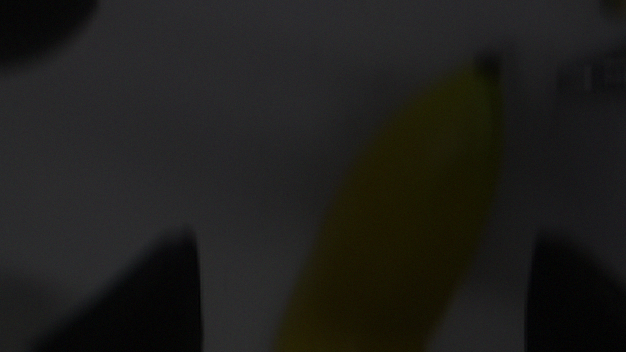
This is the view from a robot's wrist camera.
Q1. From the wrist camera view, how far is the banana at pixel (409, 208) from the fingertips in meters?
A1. Close to 0.044 m.

